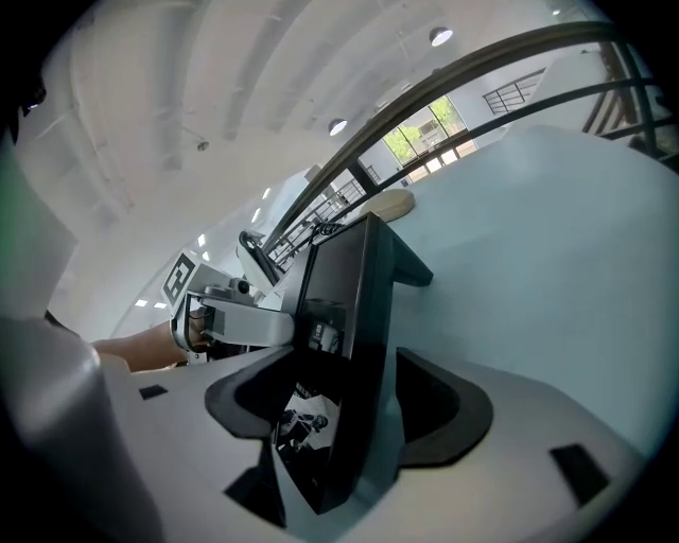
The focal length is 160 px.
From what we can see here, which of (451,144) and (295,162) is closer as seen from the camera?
(451,144)

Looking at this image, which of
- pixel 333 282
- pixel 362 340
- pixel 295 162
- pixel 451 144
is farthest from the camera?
pixel 295 162

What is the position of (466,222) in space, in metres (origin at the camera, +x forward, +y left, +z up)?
(0.187, -0.173, 0.067)

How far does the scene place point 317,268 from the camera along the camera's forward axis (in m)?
0.13

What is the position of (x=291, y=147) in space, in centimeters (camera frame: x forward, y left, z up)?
(405.7, 155.0, 370.4)

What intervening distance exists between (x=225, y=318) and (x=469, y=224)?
0.29 meters

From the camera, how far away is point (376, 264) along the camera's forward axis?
104 mm

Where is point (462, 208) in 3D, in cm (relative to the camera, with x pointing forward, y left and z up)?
(21.3, -19.1, 9.9)

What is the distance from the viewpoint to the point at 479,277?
0.13 m

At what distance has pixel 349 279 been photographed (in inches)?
4.21

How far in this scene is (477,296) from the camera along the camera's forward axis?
11.7 cm

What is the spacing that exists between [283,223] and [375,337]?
116.0cm

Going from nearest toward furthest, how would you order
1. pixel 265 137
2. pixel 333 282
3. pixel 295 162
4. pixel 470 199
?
pixel 333 282 → pixel 470 199 → pixel 265 137 → pixel 295 162

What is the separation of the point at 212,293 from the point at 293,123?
220.29 inches

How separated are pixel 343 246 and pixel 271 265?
3.493ft

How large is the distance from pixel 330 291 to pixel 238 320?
7.4 cm

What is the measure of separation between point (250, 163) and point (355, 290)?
4.91 metres

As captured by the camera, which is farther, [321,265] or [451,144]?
[451,144]

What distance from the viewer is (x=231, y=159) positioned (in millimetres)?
2934

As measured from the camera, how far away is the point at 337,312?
0.10m

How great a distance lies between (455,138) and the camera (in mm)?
395

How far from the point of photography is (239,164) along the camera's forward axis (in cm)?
315.0

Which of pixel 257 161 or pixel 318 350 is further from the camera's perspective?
pixel 257 161
